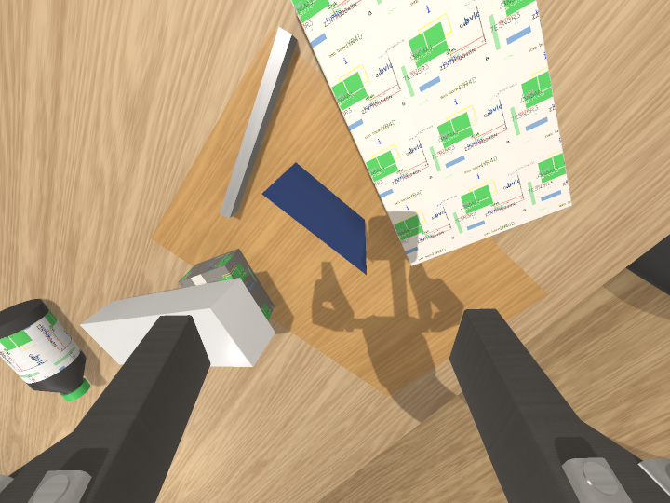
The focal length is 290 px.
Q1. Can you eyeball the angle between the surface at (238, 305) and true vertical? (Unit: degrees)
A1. 15

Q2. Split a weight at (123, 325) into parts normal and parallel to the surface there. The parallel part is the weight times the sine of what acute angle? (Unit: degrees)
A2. 15

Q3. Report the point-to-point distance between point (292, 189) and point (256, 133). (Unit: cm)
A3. 6.8

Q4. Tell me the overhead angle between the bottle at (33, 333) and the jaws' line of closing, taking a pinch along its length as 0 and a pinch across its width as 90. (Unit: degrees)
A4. 80

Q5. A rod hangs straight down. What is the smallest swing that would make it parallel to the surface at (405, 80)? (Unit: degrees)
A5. 90

